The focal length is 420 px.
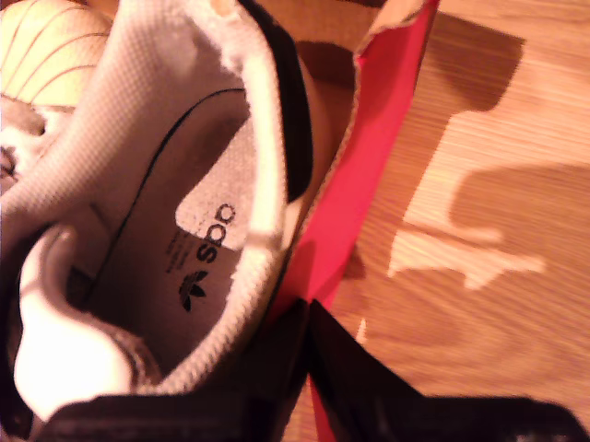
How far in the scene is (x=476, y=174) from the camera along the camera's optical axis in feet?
0.621

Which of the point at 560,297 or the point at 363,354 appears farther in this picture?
the point at 560,297

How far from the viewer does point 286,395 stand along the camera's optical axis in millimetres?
85

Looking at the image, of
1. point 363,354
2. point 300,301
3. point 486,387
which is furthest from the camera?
point 486,387

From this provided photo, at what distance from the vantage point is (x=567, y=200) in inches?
7.14

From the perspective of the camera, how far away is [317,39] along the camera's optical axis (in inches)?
8.40

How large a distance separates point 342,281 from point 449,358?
0.178 feet

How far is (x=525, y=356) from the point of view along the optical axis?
0.171 meters

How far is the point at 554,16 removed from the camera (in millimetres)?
199

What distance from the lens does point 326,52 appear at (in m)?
0.211

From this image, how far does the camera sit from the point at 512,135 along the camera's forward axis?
19.0 centimetres

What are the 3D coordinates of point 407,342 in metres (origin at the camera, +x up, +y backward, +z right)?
(-0.052, -0.179, 0.045)

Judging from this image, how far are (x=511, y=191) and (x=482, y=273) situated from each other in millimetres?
39

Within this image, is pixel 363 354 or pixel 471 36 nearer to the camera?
pixel 363 354

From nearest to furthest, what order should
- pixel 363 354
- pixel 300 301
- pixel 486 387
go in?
pixel 363 354, pixel 300 301, pixel 486 387

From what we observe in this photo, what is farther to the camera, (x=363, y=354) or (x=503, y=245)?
(x=503, y=245)

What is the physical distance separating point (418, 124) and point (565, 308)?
3.96 inches

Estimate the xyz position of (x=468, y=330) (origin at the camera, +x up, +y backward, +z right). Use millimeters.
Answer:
(-46, -176, 70)

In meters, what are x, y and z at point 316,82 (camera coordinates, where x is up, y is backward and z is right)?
(0.069, -0.208, 0.008)

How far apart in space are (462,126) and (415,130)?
0.021 metres

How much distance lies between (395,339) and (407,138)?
9.2cm

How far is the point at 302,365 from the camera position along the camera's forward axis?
0.110 metres

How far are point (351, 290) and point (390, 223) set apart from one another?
3.5cm
